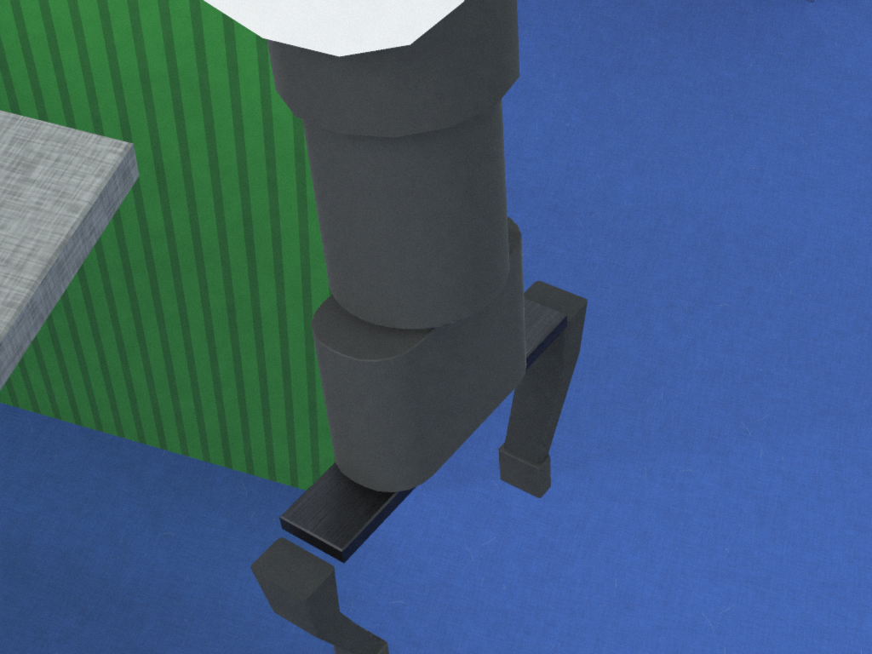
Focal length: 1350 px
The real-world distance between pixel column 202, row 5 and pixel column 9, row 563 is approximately seventy-eight centimetres.
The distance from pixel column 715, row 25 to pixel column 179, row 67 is one hundred thirty-three centimetres.
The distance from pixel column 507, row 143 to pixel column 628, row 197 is twenty-one centimetres.
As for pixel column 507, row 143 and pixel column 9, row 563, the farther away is pixel column 507, row 143.
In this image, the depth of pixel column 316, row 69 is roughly thirty-one centimetres.
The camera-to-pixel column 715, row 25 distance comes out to two hundred twenty-nine centimetres.
